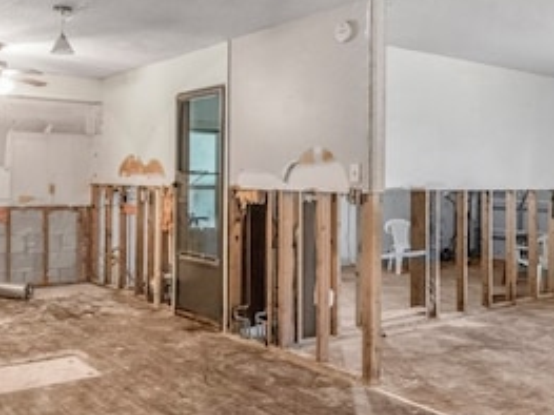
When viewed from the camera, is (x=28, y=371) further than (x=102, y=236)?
No

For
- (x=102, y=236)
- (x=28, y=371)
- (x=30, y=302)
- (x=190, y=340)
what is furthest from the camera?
(x=102, y=236)

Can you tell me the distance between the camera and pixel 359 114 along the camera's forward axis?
465cm

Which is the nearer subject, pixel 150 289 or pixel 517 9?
pixel 517 9

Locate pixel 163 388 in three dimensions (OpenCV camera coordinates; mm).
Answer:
(-781, 1229, 4246)

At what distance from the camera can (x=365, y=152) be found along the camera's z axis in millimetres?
4587

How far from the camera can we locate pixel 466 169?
716cm

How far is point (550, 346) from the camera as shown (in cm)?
561

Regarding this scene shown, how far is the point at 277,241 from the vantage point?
5489mm

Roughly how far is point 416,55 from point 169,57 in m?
2.69

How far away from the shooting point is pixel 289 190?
5306mm

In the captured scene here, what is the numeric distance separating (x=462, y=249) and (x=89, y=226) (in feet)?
16.1

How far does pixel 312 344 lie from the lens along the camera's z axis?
5537mm

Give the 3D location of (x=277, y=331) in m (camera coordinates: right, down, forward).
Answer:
(-0.01, 1.07, 5.42)

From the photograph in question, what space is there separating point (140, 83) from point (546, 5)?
15.2 ft

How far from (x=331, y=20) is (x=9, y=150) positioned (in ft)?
16.4

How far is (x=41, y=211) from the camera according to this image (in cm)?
814

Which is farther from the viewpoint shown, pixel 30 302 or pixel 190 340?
pixel 30 302

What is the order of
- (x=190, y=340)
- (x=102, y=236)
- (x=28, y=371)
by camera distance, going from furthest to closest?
1. (x=102, y=236)
2. (x=190, y=340)
3. (x=28, y=371)

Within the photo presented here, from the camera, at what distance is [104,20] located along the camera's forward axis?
5288mm

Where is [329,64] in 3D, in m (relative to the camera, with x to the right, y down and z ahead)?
(0.40, -1.13, 4.92)

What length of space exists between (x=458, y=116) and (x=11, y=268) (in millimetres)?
5773

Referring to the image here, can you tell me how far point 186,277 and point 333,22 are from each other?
311 cm
